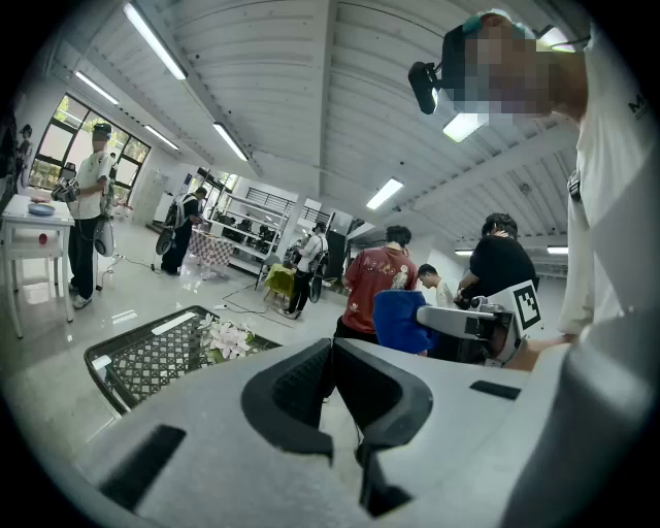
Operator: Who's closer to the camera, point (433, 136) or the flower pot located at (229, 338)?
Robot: the flower pot located at (229, 338)
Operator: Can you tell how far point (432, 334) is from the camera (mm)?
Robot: 160 mm
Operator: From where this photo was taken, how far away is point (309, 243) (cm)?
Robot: 243.4 cm
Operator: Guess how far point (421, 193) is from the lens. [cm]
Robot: 262.6 cm
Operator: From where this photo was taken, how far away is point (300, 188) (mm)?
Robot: 4308 mm
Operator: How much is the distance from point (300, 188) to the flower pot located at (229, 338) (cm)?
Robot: 463.4 cm
